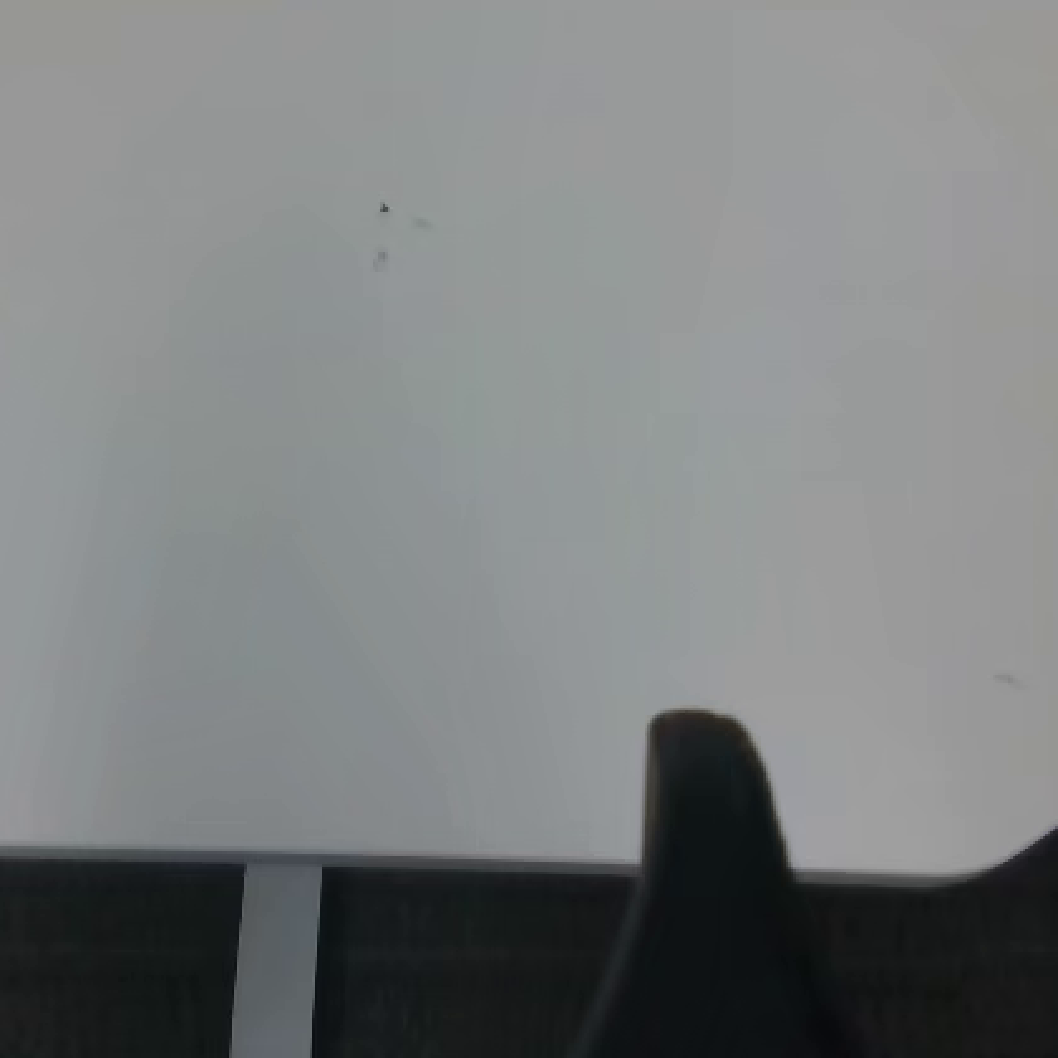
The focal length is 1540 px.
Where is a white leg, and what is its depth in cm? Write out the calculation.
Location: (280, 961)
Edges: (239, 958), (317, 964)
Span in pixels = √((317 − 239)² + (964 − 958)²) = 78 px
True span ≈ 6.2 cm
Depth = focal length × true span / span in pixels = 1540 × 6.2 / 78 = 122.4 cm
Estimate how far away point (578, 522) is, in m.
0.50
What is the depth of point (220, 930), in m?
1.26
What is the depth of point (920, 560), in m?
0.49
